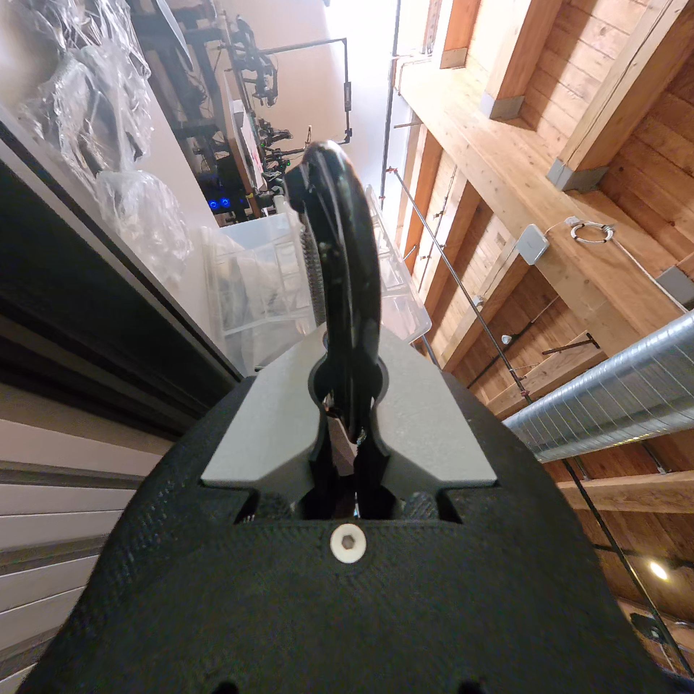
greater camera distance (the silver duct at (620,386), the C-clamp at (343,270)):
the silver duct
point (251,64) camera depth:
2.55m
camera-to-point (372,496) distance:
0.15m
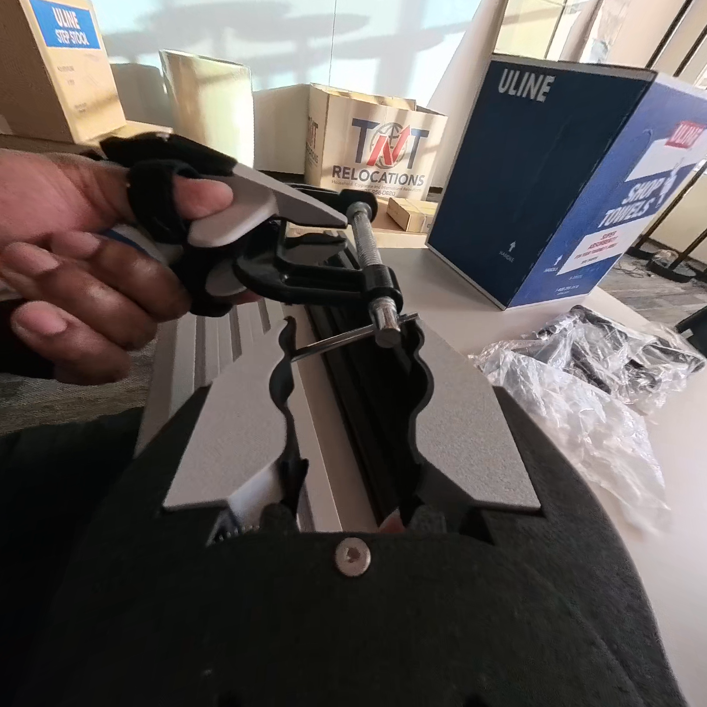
greater camera distance (the large blue box at (554,183), the C-clamp at (317,279)):
the large blue box
point (291,310) camera depth:
0.36m
camera-to-pale roll at (206,107) distance:
1.98m
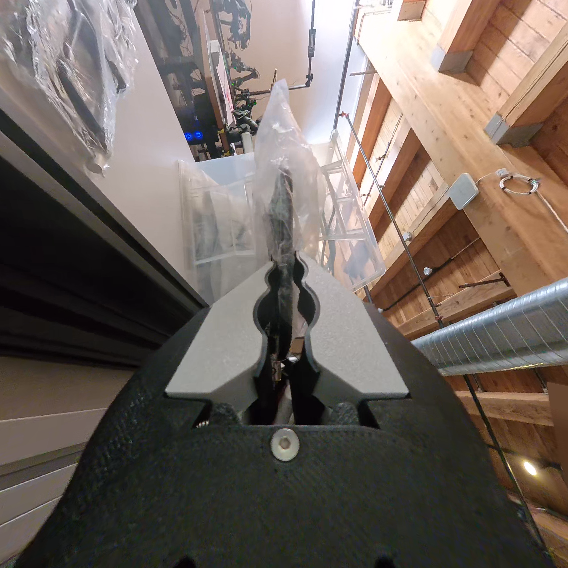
greater camera distance (the black C-clamp at (281,209), point (478,188)):
point (478,188)
point (522,178) camera depth:
2.01m
camera-to-point (328,14) distance:
3.24m
